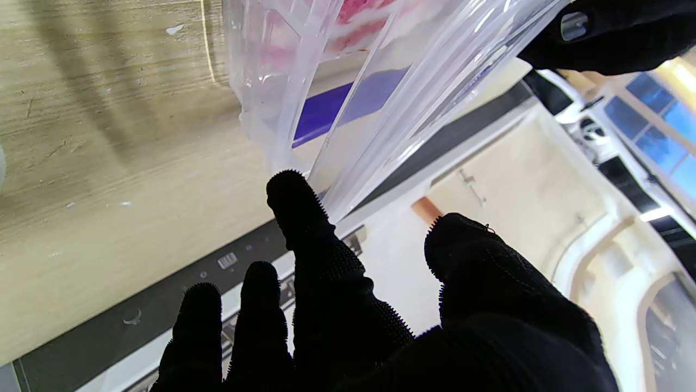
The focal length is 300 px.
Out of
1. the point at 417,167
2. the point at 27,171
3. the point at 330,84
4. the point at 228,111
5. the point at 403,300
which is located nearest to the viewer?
the point at 27,171

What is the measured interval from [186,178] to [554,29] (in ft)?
0.884

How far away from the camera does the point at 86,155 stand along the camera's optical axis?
0.161 meters

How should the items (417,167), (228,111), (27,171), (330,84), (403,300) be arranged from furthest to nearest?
(417,167) → (403,300) → (330,84) → (228,111) → (27,171)

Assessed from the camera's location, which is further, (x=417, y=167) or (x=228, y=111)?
(x=417, y=167)

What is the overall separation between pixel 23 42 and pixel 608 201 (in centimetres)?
111.5

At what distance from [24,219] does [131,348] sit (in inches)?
10.98

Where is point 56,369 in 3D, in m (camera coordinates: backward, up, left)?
(-0.343, -0.203, 0.331)

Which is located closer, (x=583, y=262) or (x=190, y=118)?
(x=190, y=118)

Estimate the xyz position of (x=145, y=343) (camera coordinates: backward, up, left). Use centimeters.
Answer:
(-37.8, -18.7, 24.5)

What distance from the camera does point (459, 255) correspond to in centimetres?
7.9

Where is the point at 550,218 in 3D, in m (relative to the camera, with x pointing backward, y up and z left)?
(-0.745, -0.052, -0.537)

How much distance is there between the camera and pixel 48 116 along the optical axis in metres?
0.130

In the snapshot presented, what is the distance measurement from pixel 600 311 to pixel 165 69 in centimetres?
93.9

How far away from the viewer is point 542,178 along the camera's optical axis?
2.560 feet

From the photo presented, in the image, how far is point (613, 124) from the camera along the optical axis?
3.874ft

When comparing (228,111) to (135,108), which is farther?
(228,111)

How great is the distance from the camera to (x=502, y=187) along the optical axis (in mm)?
735

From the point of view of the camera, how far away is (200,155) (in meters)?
0.223

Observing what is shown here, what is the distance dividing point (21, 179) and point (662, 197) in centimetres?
164.2

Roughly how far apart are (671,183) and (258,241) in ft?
5.102

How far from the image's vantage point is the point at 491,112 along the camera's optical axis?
79.6 cm

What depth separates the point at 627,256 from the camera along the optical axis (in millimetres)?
771
